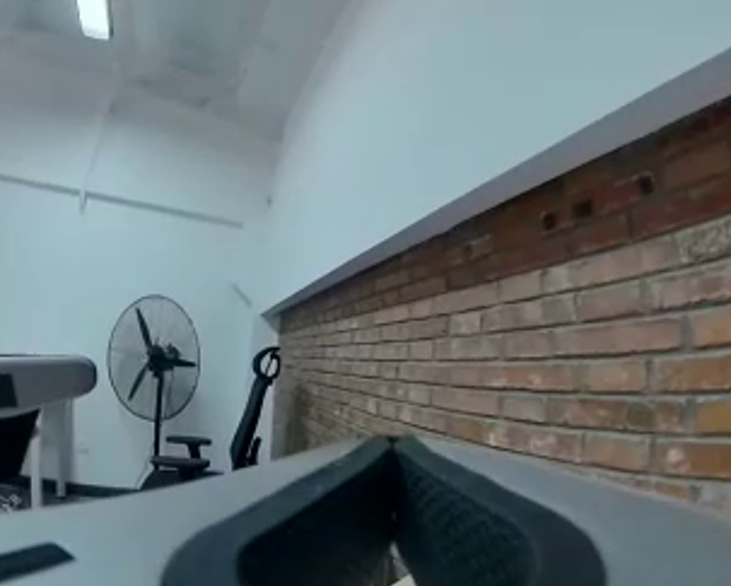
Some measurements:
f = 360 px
[INFO] depth to the point at 235,116: 2.9 m.
[INFO] foreground pick, the point at 428,268 vs the point at 213,141: The point at 428,268.
[INFO] straight-line distance the point at 155,215 to the point at 428,268: 2.4 m.
[INFO] the point at 302,249 depth from viewpoint: 1.7 m.
[INFO] the point at 365,141 z distance from camera: 1.2 m.
[INFO] the point at 155,215 camera depth: 2.5 m.
[INFO] the point at 261,377 depth estimate: 1.7 m.
